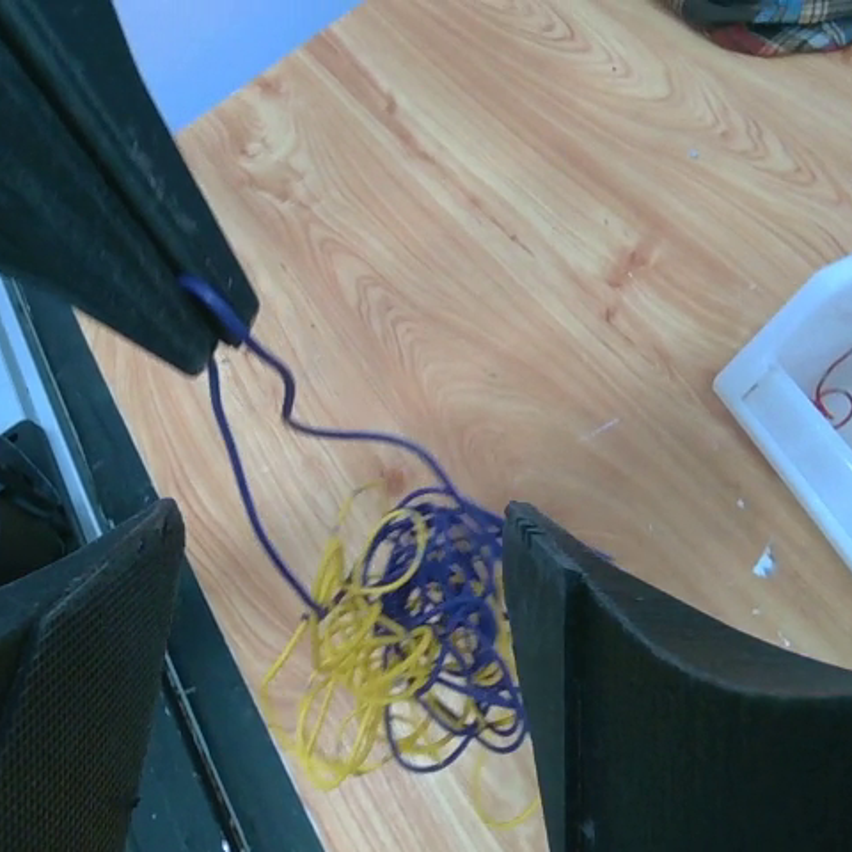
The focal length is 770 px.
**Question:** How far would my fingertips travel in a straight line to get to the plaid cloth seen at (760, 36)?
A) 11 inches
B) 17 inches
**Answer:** B

